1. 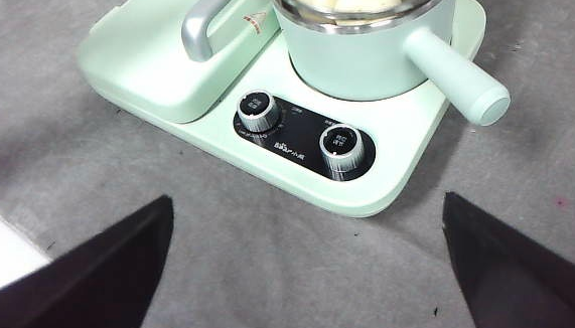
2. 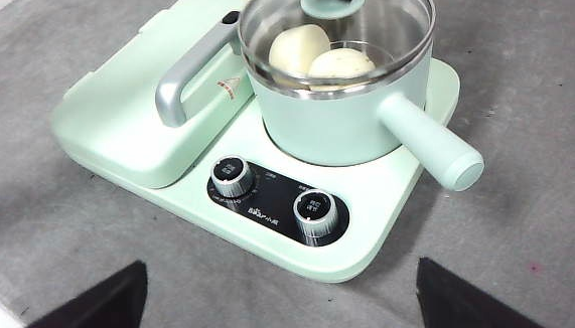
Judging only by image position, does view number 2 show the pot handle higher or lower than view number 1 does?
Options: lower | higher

lower

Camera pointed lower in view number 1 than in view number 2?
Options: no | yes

yes

